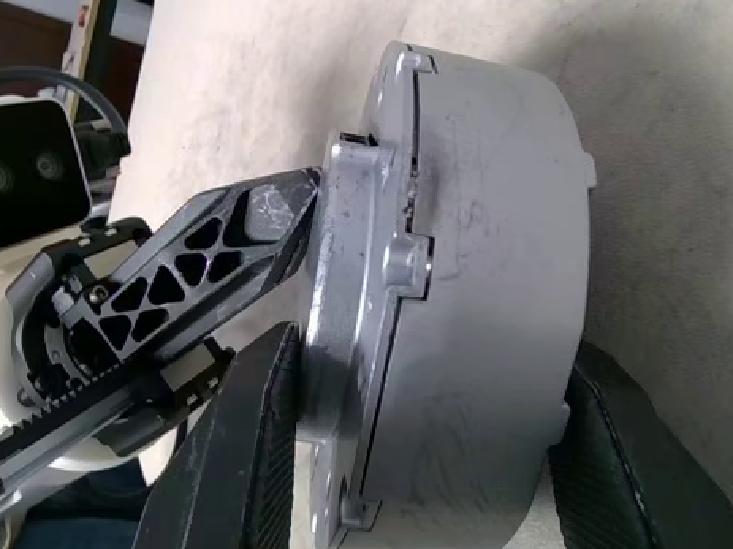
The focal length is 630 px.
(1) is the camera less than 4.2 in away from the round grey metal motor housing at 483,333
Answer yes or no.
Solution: yes
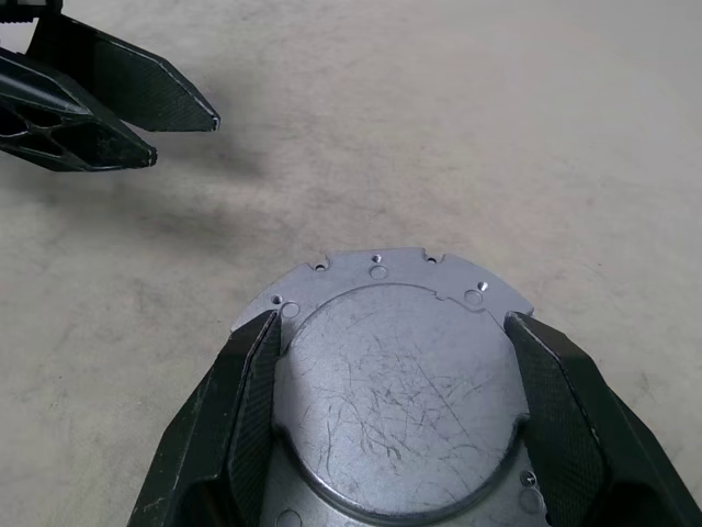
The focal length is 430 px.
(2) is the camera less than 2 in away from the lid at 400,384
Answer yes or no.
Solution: no
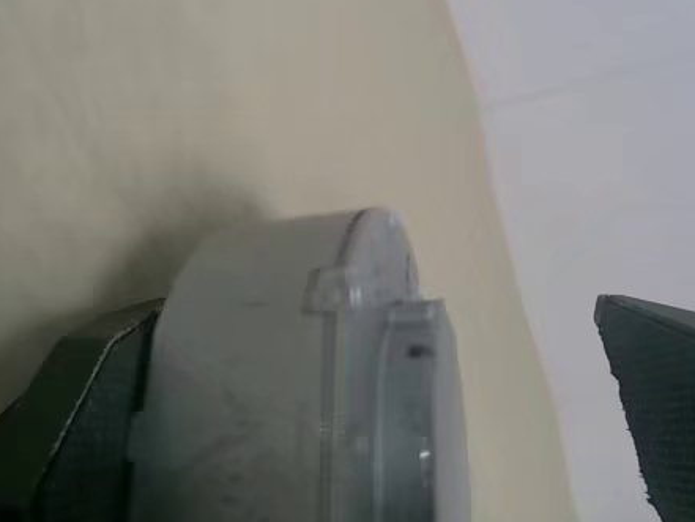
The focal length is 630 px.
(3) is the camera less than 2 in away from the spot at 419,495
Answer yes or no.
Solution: no
